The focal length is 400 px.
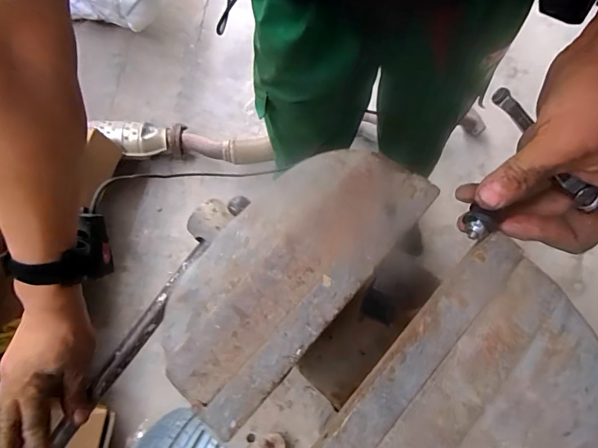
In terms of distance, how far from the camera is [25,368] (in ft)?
1.210

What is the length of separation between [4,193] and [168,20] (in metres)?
1.411

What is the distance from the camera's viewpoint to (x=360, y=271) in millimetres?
242

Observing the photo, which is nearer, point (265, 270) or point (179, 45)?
point (265, 270)

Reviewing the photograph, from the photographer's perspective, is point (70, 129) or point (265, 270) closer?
point (265, 270)

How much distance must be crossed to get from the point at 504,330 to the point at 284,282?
0.441 ft

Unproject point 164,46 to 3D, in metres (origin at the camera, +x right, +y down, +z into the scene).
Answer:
(-0.488, -0.644, 1.475)

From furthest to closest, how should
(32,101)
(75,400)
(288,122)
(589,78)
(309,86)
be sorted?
(288,122), (309,86), (75,400), (32,101), (589,78)

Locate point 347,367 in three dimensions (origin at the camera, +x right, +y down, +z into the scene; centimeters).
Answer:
(4.2, 12.3, 33.6)

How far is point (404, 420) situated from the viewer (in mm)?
214

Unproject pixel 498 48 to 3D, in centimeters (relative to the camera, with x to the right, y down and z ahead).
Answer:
(27.0, -23.7, 54.2)

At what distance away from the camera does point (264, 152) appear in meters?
1.240

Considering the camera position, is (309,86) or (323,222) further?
(309,86)

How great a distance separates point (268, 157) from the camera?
123.9 centimetres

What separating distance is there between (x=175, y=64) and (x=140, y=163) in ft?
1.331

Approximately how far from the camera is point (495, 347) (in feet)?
0.758

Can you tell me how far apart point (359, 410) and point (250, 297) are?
0.293ft

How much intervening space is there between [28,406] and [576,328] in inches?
17.74

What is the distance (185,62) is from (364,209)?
4.601 feet

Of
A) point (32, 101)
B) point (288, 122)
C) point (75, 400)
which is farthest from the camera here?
point (288, 122)

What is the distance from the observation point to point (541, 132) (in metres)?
0.230

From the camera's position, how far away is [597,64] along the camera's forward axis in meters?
0.217

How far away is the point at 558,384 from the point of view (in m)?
0.234
